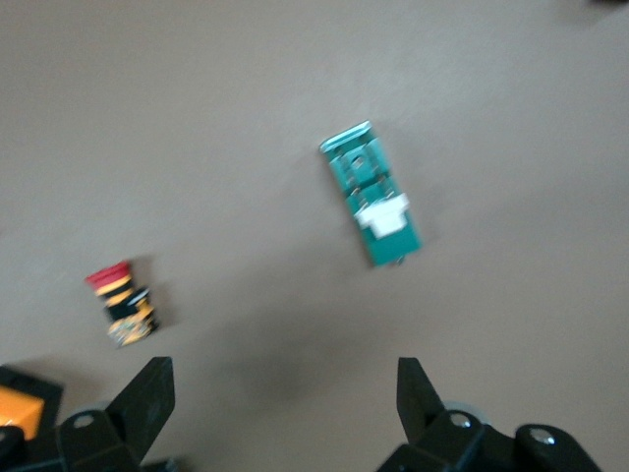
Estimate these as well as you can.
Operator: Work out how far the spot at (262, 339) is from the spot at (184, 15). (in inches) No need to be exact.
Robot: ~12 inches
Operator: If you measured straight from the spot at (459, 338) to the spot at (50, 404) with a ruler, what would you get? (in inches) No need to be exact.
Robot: ~16 inches
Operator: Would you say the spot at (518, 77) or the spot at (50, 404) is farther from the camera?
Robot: The spot at (50, 404)
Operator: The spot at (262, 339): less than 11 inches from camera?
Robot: No
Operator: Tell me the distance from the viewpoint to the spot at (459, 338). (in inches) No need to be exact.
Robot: ~14 inches
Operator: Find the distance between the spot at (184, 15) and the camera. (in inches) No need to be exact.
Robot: ~13 inches
